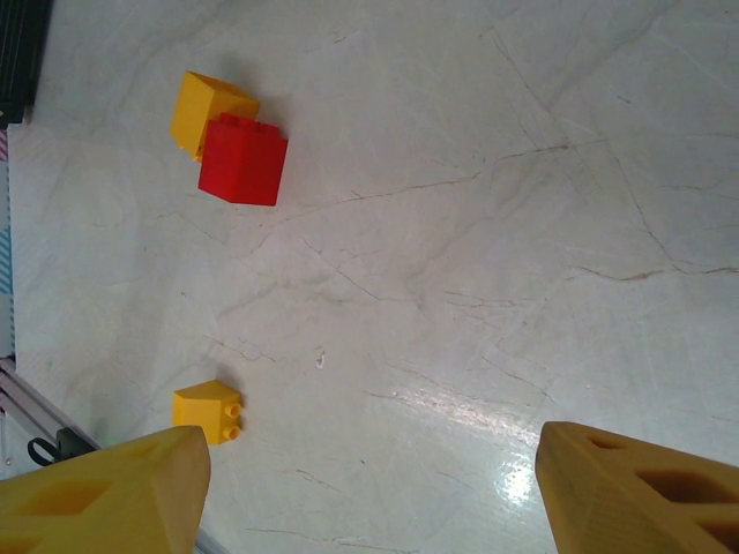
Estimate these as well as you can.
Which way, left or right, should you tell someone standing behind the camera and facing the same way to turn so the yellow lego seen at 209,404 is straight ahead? left
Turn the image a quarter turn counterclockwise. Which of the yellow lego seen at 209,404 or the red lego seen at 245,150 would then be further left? the red lego
